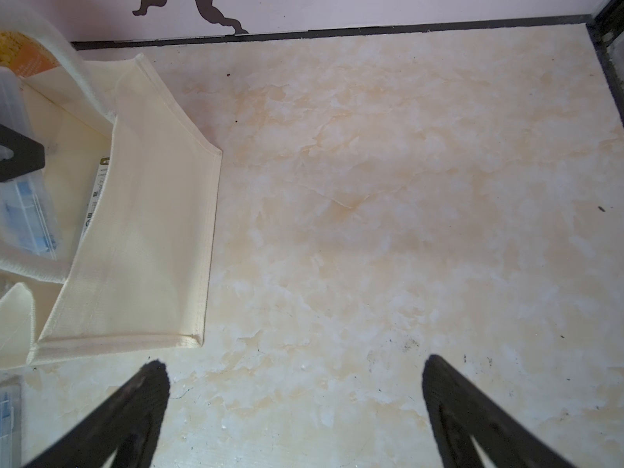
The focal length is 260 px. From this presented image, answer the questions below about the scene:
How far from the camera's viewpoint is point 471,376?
27.7cm

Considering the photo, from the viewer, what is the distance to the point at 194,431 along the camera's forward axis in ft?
0.87

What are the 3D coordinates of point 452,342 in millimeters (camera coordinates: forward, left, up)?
(286, -145, -105)

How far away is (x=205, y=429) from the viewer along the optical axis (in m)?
0.27

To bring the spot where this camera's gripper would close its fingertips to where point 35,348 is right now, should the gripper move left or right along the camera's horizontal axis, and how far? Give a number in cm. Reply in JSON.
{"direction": "left", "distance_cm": 16.4}

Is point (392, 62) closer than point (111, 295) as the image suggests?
No

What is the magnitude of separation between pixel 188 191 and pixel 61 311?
159mm

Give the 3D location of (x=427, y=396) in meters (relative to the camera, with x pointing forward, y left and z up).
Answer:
(0.099, -0.041, -0.054)

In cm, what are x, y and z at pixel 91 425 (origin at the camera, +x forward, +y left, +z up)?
(6.4, 5.6, -4.5)

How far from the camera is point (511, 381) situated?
0.901 ft

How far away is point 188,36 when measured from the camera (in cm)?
44.9

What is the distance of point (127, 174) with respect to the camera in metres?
0.20

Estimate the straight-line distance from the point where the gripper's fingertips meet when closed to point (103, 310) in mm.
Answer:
177

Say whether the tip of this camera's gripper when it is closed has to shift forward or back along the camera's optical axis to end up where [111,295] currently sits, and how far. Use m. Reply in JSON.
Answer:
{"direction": "forward", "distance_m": 0.098}

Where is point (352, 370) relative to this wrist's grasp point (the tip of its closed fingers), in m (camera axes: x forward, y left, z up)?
(0.184, -0.047, -0.084)

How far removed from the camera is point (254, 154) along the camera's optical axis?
361mm

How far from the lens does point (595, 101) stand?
36.0 cm

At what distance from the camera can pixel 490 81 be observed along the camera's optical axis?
1.238 ft

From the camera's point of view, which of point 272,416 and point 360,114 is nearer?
point 272,416

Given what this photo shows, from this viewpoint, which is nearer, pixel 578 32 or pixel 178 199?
pixel 178 199

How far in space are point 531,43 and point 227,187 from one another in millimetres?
478

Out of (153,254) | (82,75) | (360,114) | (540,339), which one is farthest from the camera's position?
(360,114)

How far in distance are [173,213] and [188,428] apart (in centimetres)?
20.7

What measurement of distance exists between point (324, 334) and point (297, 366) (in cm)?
4.1

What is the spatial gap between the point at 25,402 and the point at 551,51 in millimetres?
786

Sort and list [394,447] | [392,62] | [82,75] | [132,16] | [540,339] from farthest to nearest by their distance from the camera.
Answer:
[132,16] → [392,62] → [540,339] → [394,447] → [82,75]

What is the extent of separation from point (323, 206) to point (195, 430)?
0.876ft
